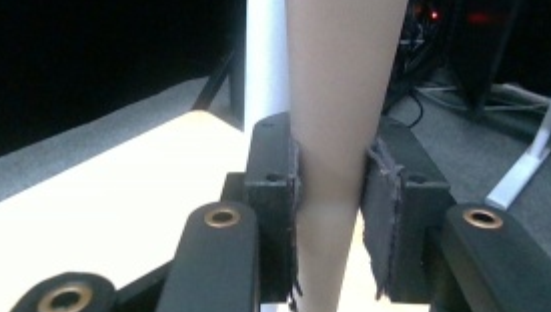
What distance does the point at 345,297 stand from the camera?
0.42 meters

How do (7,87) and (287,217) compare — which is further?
(7,87)

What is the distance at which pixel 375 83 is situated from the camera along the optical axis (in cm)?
7.8

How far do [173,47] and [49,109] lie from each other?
1.276ft

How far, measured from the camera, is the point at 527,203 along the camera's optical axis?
128.6 centimetres

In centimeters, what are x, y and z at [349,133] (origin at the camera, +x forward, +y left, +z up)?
(8.4, -1.4, 0.4)

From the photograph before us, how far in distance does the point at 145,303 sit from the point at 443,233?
4.8cm

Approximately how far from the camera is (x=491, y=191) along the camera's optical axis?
1.33m

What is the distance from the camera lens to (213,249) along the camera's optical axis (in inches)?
2.54

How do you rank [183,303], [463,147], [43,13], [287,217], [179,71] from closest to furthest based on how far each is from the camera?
[183,303]
[287,217]
[43,13]
[179,71]
[463,147]

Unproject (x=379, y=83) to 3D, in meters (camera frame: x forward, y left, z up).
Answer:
(0.079, -0.019, 0.013)

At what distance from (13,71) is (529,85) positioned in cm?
172.5

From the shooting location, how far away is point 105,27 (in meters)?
1.14

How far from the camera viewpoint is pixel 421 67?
1705 mm

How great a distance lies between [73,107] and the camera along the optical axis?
1182 mm

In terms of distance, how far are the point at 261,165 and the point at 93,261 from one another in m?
0.42

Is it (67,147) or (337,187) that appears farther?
(67,147)
